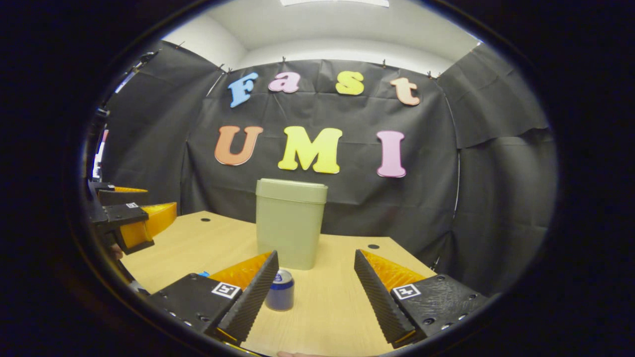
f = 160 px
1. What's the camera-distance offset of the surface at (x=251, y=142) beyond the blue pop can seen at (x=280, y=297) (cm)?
70.4 cm
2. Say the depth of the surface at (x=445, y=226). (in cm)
70.8 cm
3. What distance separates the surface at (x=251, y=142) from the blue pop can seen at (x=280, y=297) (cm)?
92.0 cm
